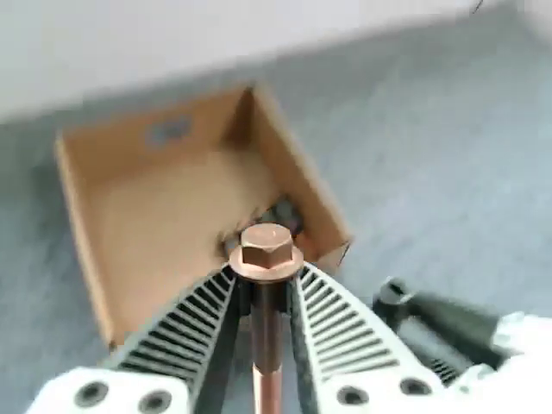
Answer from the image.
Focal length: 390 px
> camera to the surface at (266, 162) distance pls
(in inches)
14.9
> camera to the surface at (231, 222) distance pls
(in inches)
14.1
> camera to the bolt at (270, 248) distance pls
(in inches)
4.3
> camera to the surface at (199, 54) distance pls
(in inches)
17.8
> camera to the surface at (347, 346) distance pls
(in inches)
3.4
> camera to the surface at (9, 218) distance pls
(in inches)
14.2
